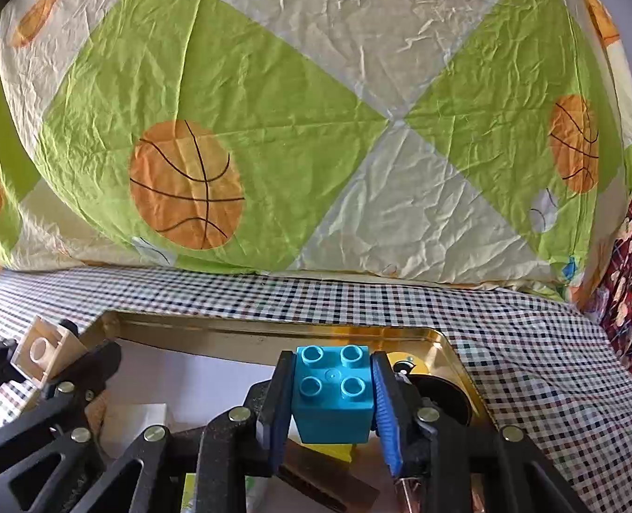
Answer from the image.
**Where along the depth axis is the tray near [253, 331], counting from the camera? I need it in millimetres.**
I'd say 208 mm.

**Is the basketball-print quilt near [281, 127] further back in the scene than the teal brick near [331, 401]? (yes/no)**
Yes

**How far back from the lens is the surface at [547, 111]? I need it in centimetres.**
Looks like 27.0 cm.

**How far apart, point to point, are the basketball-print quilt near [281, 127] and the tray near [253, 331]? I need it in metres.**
Approximately 0.214 m.

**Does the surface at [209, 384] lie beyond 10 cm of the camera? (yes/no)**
Yes

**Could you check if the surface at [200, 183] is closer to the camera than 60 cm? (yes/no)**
Yes

